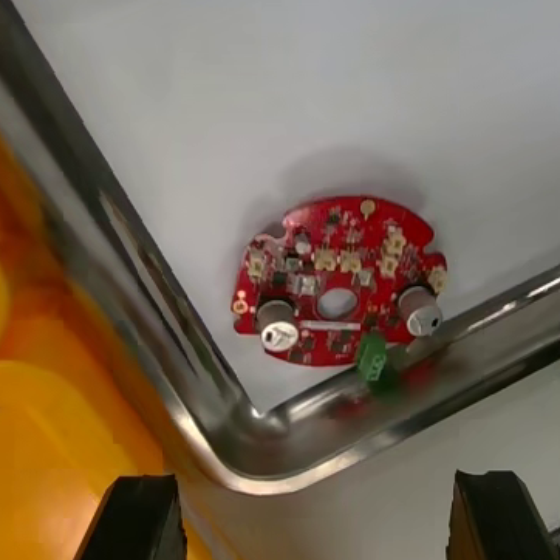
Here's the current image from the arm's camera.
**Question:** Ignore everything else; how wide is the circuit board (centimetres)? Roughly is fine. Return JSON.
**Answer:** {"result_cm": 9}

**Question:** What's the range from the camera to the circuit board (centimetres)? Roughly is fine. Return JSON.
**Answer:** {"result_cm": 26}

